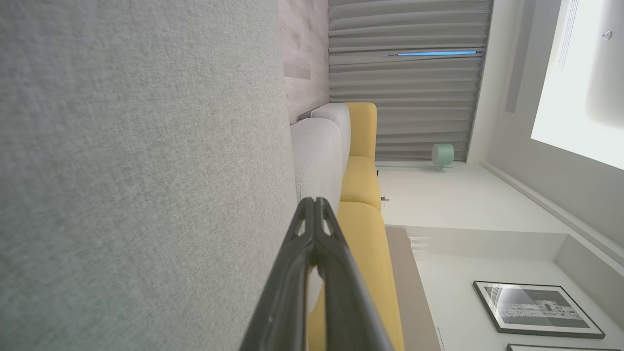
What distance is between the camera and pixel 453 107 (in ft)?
10.729

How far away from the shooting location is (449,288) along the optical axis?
1.684m

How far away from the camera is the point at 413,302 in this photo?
128.8 centimetres

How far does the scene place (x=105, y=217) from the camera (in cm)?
9.8

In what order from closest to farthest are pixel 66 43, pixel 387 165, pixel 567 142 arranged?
pixel 66 43 < pixel 567 142 < pixel 387 165

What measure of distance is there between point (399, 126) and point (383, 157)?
515 millimetres

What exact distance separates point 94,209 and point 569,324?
2224 mm

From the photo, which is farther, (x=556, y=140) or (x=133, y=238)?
(x=556, y=140)

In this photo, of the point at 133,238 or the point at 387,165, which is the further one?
the point at 387,165

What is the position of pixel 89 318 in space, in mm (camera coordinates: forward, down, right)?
(93, 55, -91)

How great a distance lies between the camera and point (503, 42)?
2.813 metres

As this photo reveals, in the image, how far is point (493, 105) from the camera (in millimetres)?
3110

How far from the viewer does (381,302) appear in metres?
0.945

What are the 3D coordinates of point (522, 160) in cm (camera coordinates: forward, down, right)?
(264.6, -29.1, 241.9)

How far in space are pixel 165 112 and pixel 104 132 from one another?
35 mm

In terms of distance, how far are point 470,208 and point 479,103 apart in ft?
5.859

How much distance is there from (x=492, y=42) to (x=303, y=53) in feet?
8.494

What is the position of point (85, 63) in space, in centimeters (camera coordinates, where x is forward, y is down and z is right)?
(8.8, -4.8, -8.8)

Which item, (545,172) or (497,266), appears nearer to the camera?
(497,266)

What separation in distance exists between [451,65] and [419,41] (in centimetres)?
53.1

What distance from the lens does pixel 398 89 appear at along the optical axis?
3313mm

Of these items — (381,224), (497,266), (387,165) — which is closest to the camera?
(381,224)

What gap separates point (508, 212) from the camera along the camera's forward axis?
2.112 m
